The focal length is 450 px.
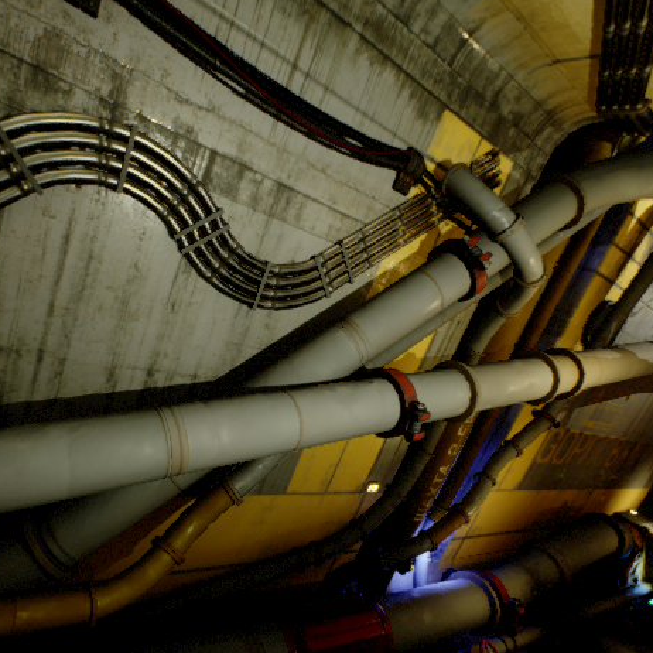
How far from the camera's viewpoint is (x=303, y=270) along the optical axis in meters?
4.34

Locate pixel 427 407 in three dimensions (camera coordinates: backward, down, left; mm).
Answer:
(-4246, 776, -915)

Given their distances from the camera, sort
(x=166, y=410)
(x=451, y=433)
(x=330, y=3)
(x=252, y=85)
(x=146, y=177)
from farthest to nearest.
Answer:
1. (x=451, y=433)
2. (x=330, y=3)
3. (x=252, y=85)
4. (x=146, y=177)
5. (x=166, y=410)

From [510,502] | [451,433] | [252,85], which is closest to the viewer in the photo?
[252,85]

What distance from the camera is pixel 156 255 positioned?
3.57 metres

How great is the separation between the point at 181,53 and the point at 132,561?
460cm

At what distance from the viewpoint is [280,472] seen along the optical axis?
16.9 feet

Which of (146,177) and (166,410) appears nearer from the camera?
(166,410)

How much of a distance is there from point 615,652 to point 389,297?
8909 millimetres

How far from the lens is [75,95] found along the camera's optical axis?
2.96 m

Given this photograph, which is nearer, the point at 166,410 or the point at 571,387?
the point at 166,410

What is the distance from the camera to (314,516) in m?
5.79

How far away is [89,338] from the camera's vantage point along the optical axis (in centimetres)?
345

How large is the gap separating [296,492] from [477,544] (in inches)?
210

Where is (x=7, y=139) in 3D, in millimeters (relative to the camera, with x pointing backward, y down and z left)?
(-2731, -1145, 1974)

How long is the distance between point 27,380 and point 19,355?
22cm

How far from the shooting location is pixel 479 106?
506 centimetres

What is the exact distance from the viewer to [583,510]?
38.1 ft

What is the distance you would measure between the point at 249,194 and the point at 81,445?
2.40 m

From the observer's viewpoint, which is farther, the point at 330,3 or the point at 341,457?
the point at 341,457

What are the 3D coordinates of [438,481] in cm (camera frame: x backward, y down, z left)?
(-671, 233, -164)

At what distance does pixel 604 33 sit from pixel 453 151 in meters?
1.41

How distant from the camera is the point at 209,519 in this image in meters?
3.78
